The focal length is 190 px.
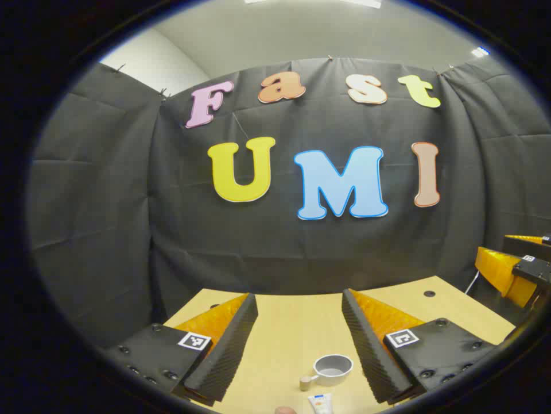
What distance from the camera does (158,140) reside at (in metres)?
0.93

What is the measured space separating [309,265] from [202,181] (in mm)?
684

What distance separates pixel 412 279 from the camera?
25.20 inches

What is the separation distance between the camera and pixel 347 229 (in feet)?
2.38

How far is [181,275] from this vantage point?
2.852ft

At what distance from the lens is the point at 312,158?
75.6 centimetres

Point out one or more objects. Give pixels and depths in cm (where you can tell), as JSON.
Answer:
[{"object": "toothpaste", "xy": [320, 403]}, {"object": "desk", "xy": [287, 339], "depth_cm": 41.2}, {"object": "grey cup", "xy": [332, 368]}]

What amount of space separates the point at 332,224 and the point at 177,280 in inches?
36.63

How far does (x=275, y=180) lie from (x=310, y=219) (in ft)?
0.82

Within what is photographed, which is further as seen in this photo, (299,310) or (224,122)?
(224,122)

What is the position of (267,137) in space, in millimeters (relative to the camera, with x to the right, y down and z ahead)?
(-47, -374, 814)

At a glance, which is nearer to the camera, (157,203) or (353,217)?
(353,217)

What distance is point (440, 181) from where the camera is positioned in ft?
1.91

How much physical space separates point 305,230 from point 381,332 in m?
0.71

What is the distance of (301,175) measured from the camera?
78.6 cm

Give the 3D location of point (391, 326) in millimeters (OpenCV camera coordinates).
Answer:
(66, 82, 69)

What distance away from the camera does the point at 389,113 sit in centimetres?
64.4

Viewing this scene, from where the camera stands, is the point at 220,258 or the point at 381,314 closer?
the point at 381,314
